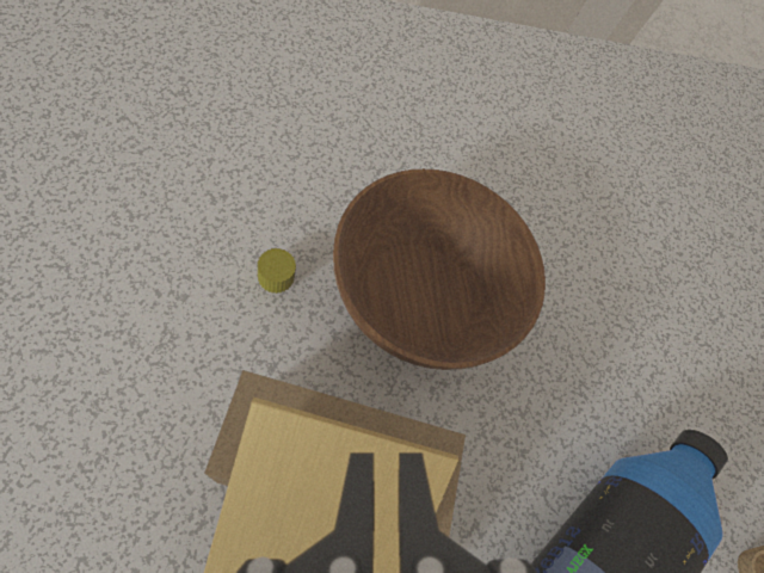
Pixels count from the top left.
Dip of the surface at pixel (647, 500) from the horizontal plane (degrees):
37°
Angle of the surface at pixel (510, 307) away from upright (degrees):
26°
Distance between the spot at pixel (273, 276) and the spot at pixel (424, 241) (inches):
4.7 inches
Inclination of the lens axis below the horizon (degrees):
63°
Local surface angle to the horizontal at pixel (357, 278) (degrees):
54°
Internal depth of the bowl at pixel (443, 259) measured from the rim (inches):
2.2 inches
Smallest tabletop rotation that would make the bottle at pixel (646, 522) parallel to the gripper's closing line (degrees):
41°
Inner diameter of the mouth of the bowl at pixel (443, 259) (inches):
5.3 inches
